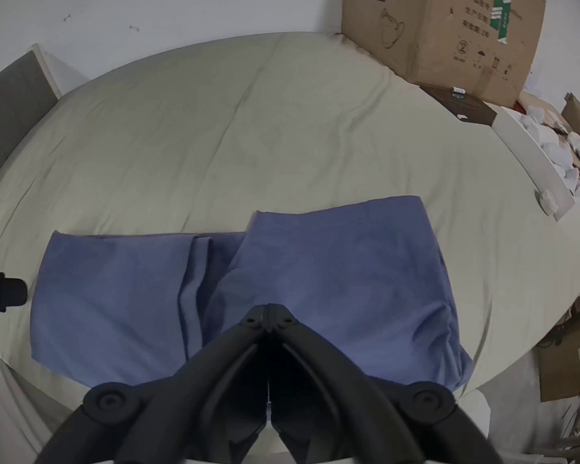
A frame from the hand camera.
* **depth reading for the spot at x=102, y=63:** 630 mm
* **the spot at x=428, y=282 depth (from camera):** 159 mm
* **the spot at x=199, y=252/the spot at x=293, y=56 closer to camera:** the spot at x=199, y=252
* **the spot at x=66, y=197 z distance from camera:** 251 mm
* **more remote of the spot at x=241, y=210 and the spot at x=232, y=280:** the spot at x=241, y=210
* **d(the spot at x=241, y=210, the spot at x=232, y=280):** 85 mm
